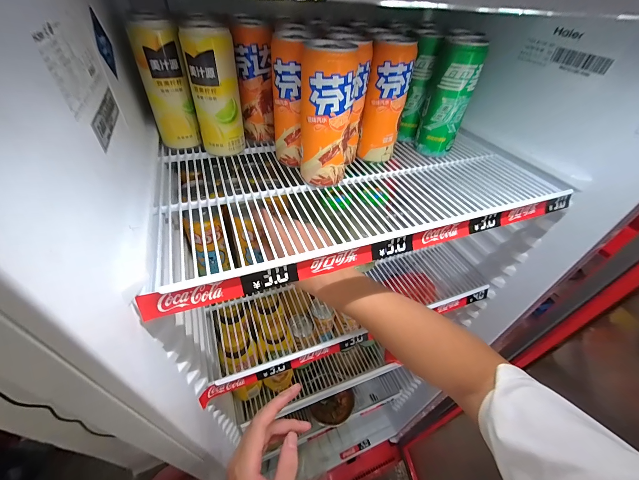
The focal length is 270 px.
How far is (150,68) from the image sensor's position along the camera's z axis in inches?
12.46

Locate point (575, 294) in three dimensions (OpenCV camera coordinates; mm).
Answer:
(649, 139, 691)

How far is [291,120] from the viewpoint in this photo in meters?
0.33

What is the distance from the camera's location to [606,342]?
44.19 inches

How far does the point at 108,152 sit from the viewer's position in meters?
0.23

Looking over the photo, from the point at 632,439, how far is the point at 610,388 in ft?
0.70

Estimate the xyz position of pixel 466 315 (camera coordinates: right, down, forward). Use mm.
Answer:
(313, 161, 579)

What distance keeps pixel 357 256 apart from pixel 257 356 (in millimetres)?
313

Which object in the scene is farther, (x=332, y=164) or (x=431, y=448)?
(x=431, y=448)

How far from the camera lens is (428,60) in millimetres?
375

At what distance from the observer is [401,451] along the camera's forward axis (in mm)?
1059

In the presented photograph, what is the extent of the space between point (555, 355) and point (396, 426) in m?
0.91

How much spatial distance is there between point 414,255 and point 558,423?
0.41m

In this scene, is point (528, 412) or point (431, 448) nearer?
point (528, 412)

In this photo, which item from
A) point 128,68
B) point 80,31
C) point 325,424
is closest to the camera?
point 80,31

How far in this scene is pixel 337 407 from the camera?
831 millimetres

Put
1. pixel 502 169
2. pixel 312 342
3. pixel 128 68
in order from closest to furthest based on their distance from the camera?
pixel 128 68 < pixel 502 169 < pixel 312 342

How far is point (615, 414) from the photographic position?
118.8cm

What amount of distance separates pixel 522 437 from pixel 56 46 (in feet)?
1.63

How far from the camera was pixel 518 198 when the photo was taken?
421 mm

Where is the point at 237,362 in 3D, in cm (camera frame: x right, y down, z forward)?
(-14.1, 21.0, 46.8)

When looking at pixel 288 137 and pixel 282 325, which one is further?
pixel 282 325

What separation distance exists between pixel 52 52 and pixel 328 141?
0.724 feet
